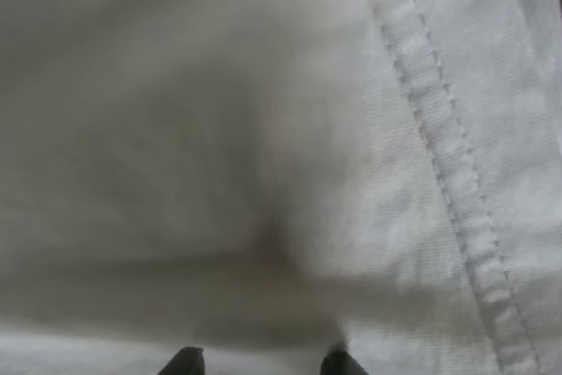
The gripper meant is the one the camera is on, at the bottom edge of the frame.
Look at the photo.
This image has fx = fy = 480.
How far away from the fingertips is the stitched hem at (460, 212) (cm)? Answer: Straight-line range from the fingertips to the stitched hem at (460, 212): 4.9 cm.
